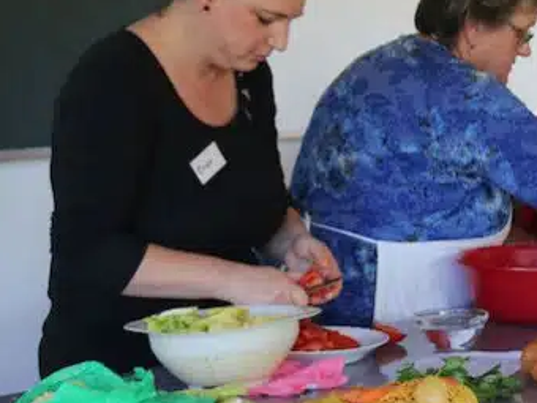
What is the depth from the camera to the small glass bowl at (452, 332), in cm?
229.9
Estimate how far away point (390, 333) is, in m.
2.363
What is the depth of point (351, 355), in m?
2.193
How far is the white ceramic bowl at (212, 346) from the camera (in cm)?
195.3
